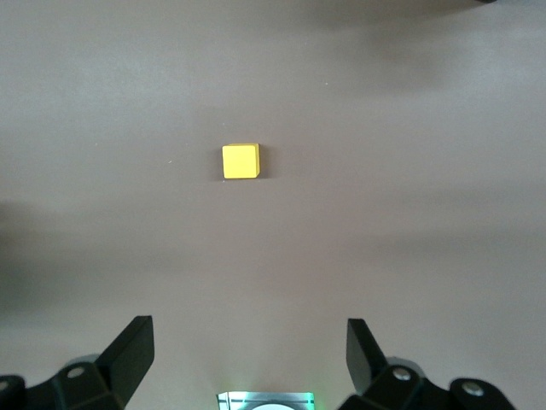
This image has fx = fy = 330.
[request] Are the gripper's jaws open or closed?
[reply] Open, spread apart
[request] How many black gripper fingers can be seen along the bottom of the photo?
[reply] There are two black gripper fingers.
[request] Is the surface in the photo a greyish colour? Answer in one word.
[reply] Yes
[request] Is the gap between the camera and the block seen at (x=240, y=161) smaller than 1000 millimeters? True or false?
[reply] true
[request] distance point (x=206, y=342) and the block seen at (x=240, y=161)
In millimeters, please.
[reply] 373
